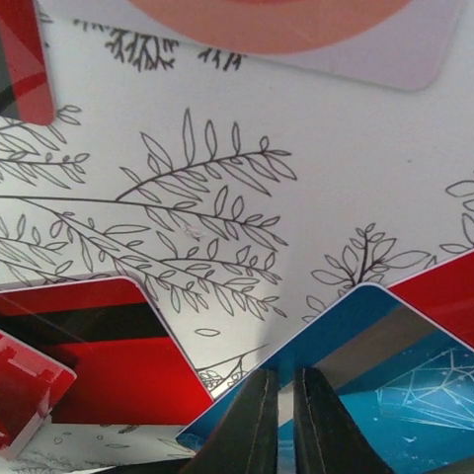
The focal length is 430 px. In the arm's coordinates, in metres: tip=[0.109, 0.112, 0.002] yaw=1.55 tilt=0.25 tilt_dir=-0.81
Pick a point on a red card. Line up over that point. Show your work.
Red card: pixel (91, 321)
Where the gripper would land: (293, 383)
Offset right in the picture ≈ -0.046 m
Offset up in the picture ≈ 0.013 m
Picture right, in the arm's axes = (cos(yaw), sin(yaw)) = (cos(1.55), sin(1.55)) = (0.021, 1.000)
Picture up, in the arm's axes = (-sin(yaw), cos(yaw)) = (-1.000, 0.021)
Move = offset right * picture right + offset up * picture up = -0.046 * (0.021, 1.000) + 0.013 * (-1.000, 0.021) = (-0.014, -0.046) m
Goal = tip + move = (0.109, 0.112) + (-0.014, -0.046) = (0.095, 0.066) m
Length of the move = sqrt((-0.014)^2 + (-0.046)^2) = 0.048 m
Lined up already (within 0.02 m)? 0.048 >= 0.02, so no
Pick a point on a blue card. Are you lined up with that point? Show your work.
Blue card: pixel (439, 407)
Where the gripper would land: (293, 383)
Offset right in the picture ≈ 0.033 m
Offset up in the picture ≈ 0.000 m
Picture right, in the arm's axes = (cos(yaw), sin(yaw)) = (cos(1.55), sin(1.55)) = (0.021, 1.000)
Picture up, in the arm's axes = (-sin(yaw), cos(yaw)) = (-1.000, 0.021)
Move = offset right * picture right + offset up * picture up = 0.033 * (0.021, 1.000) + 0.000 * (-1.000, 0.021) = (0.001, 0.033) m
Goal = tip + move = (0.109, 0.112) + (0.001, 0.033) = (0.110, 0.145) m
Length of the move = sqrt(0.001^2 + 0.033^2) = 0.033 m
Lined up (within 0.02 m)? 0.033 >= 0.02, so no
